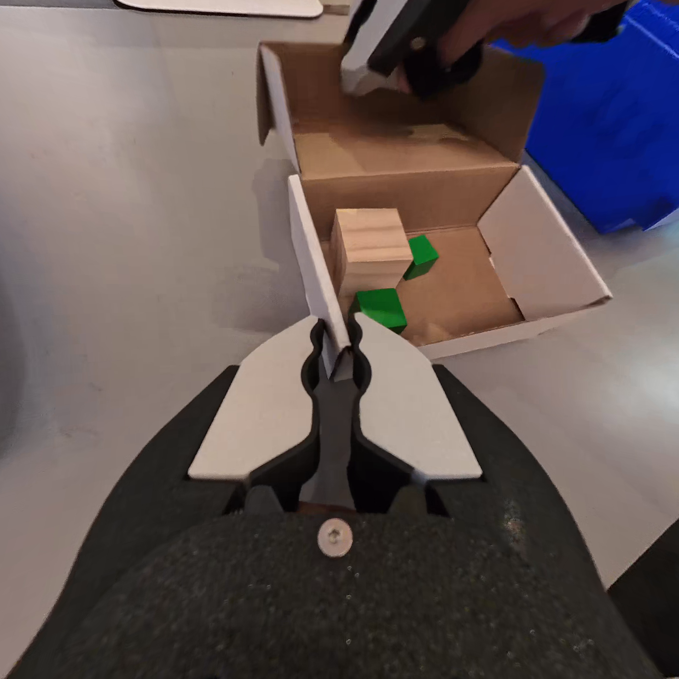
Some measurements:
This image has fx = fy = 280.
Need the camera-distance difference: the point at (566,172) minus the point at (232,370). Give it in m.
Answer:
0.18
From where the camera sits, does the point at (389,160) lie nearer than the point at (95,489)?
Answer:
no
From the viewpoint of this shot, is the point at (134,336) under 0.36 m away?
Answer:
yes
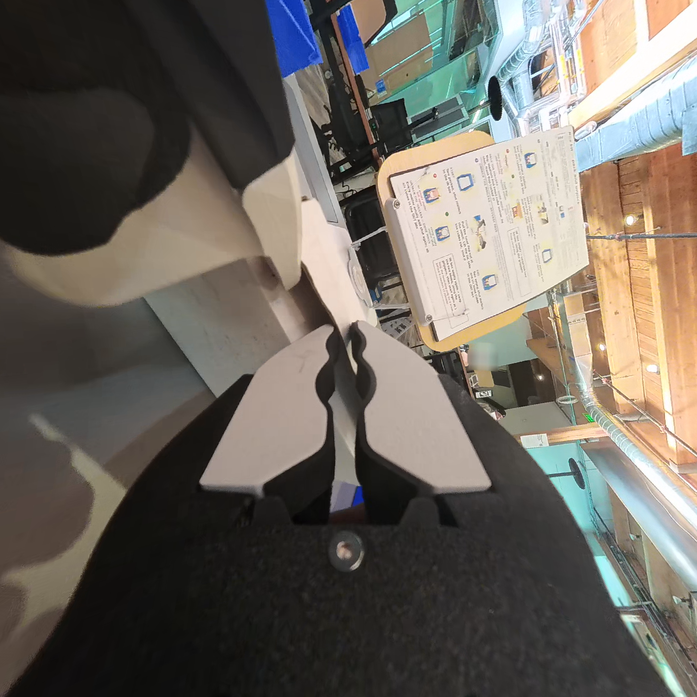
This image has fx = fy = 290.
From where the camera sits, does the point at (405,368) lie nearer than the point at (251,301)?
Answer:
yes
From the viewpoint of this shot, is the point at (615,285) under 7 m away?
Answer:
yes
